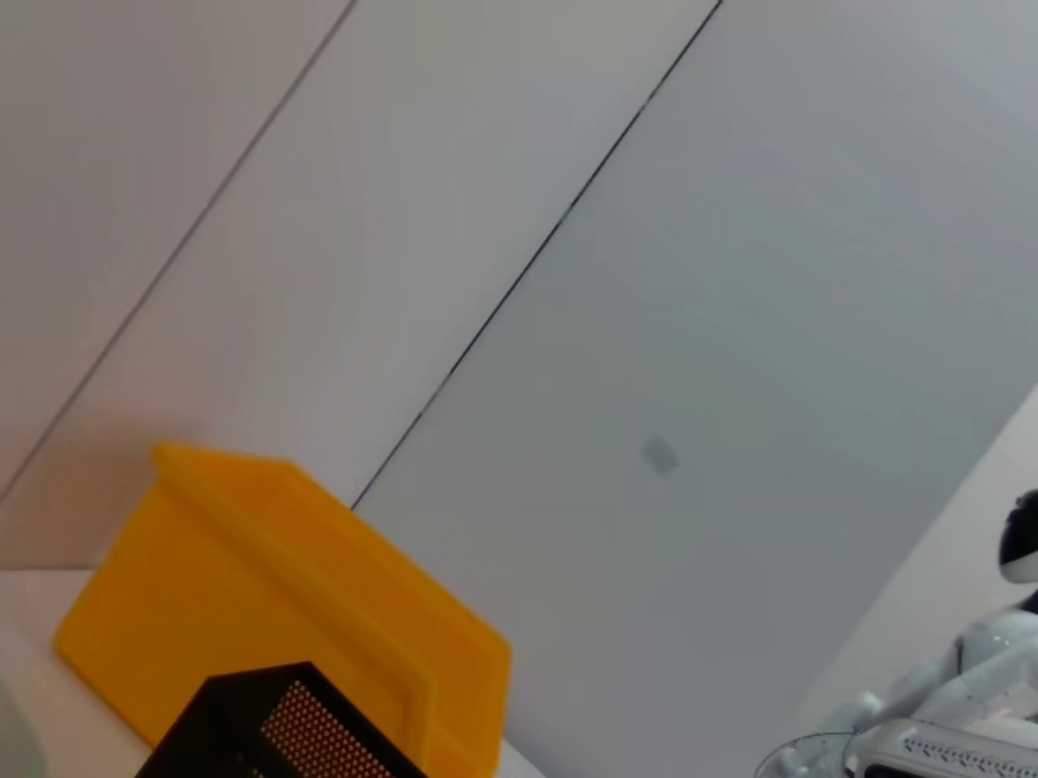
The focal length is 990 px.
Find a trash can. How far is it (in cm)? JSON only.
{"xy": [274, 598], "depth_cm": 46.4}
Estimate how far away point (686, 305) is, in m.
0.836
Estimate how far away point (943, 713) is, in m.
1.726
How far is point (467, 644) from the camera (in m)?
0.563
